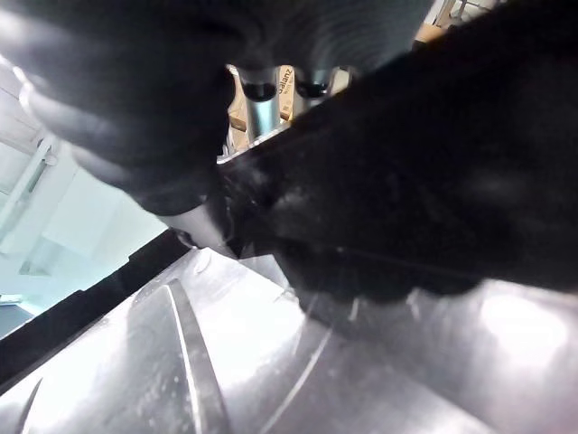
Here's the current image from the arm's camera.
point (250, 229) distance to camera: 12 centimetres
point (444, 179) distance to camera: 6 centimetres
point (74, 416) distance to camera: 8 centimetres
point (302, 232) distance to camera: 10 centimetres
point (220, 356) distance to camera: 9 centimetres
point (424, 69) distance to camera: 5 centimetres
